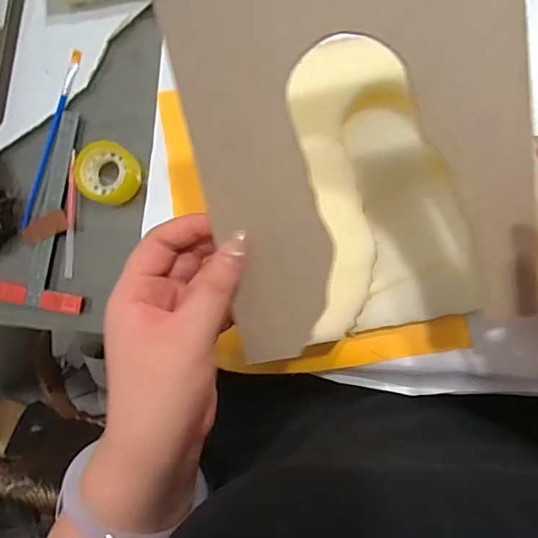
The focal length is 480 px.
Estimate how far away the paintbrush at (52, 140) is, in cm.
41.6
